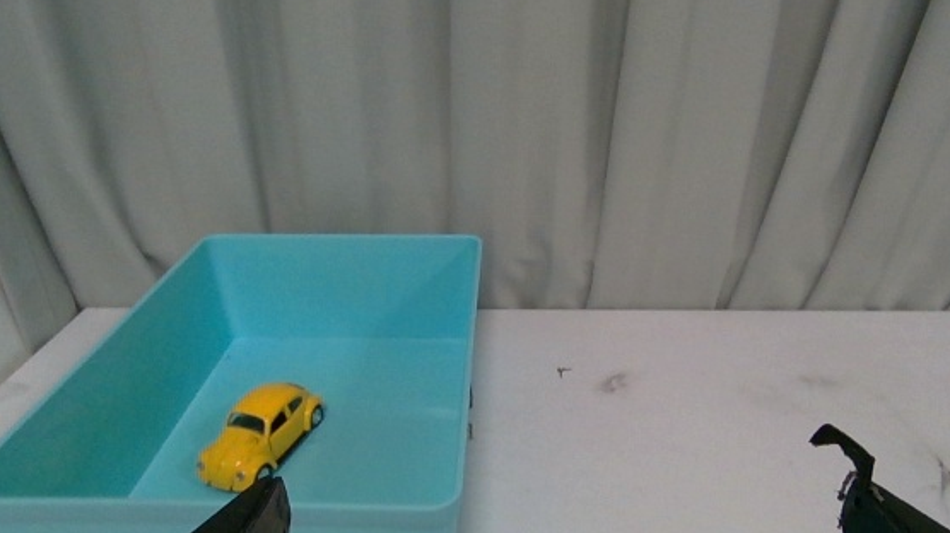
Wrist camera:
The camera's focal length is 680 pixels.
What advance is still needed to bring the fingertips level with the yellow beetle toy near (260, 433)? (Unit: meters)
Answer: 0.283 meters
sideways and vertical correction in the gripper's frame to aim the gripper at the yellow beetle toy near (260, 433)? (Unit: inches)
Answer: left by 6.3 inches, down by 8.3 inches
